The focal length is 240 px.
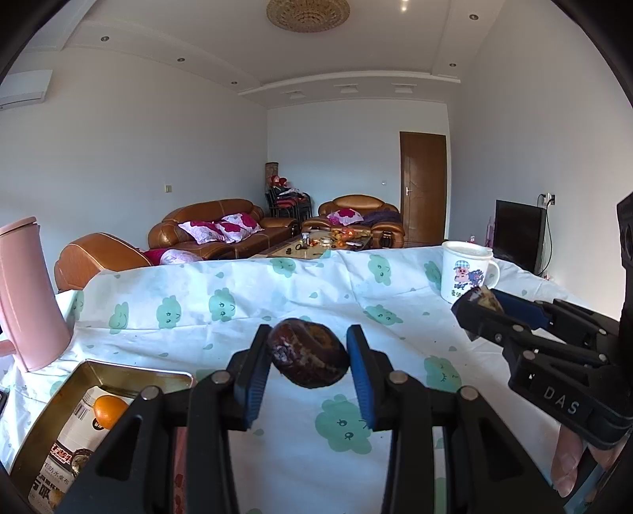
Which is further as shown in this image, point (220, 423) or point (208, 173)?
point (208, 173)

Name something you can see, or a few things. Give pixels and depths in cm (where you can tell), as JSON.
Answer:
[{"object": "gold metal tin", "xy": [51, 415]}, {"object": "dark brown wrinkled fruit", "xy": [307, 358], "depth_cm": 9.2}]

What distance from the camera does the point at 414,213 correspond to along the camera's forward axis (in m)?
3.982

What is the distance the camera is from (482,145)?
7.286 feet

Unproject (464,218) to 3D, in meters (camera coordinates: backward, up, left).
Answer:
(-3.169, 0.817, -2.420)

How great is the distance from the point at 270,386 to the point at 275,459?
8.5cm

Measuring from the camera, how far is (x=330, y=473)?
0.424 feet

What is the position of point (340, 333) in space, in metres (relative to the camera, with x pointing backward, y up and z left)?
(-0.304, -0.081, -0.040)

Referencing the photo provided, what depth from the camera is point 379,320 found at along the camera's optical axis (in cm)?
33.4

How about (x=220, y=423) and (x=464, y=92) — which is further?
(x=464, y=92)

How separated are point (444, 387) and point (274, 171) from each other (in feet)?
15.983

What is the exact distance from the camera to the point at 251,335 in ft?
1.013

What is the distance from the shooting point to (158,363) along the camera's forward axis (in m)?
0.232

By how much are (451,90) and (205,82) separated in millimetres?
3863

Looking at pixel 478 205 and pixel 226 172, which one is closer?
pixel 478 205

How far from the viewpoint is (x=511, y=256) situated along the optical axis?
1.374 metres

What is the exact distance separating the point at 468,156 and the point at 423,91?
4.592ft

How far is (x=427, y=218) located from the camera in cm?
393.0
